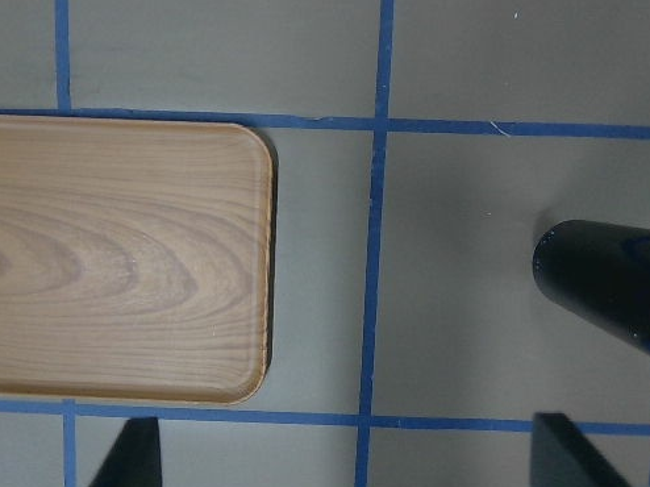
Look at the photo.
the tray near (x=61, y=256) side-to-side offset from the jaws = 20.2 centimetres to the left.
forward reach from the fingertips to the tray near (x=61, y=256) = 32.8 centimetres.
